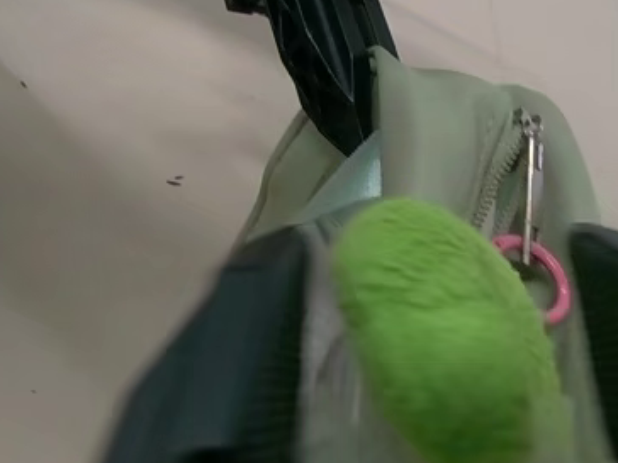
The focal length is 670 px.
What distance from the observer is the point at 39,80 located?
0.312m

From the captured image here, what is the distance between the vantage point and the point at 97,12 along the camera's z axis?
0.347 meters

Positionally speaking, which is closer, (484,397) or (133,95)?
(484,397)

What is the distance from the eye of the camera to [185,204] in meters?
0.303

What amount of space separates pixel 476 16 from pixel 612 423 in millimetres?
445

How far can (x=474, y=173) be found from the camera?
14.8 centimetres

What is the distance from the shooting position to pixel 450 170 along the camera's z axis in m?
0.144

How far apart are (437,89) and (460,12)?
0.349 meters

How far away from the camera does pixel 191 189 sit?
0.308m

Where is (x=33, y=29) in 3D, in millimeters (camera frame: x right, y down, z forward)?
(-132, -97, 326)

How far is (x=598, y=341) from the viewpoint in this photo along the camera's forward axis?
0.288 ft

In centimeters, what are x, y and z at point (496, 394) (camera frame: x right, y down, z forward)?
(2.3, 2.0, 8.0)

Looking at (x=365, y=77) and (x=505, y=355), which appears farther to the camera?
(x=365, y=77)

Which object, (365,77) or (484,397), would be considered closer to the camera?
(484,397)

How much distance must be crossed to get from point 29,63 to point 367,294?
0.914 feet

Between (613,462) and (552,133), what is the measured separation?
0.096 metres

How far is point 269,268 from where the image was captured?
0.274ft
